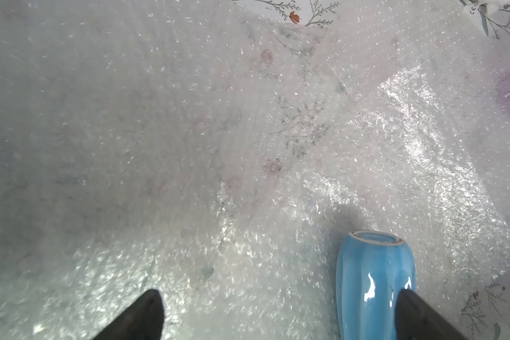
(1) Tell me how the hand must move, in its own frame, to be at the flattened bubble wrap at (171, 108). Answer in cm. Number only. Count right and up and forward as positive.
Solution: [-8.2, 3.2, 12.3]
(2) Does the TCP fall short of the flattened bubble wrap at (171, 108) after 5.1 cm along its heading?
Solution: yes
